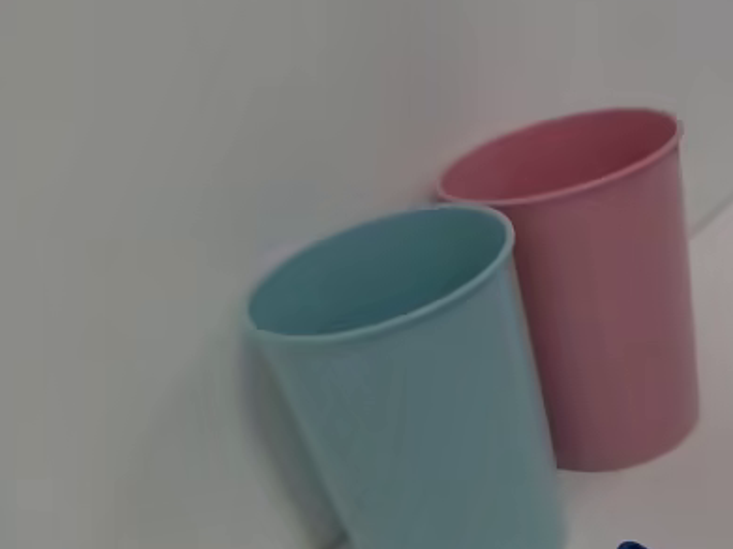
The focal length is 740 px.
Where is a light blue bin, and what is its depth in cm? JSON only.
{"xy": [424, 416], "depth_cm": 39.5}
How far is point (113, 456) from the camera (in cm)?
44.3
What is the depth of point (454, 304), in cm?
36.7
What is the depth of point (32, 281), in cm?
39.4
